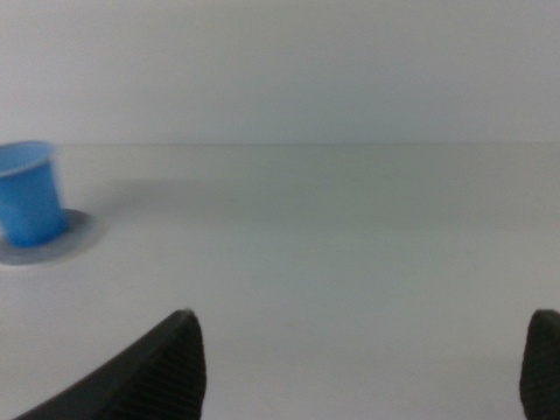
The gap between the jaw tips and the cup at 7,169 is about 44.4 cm.
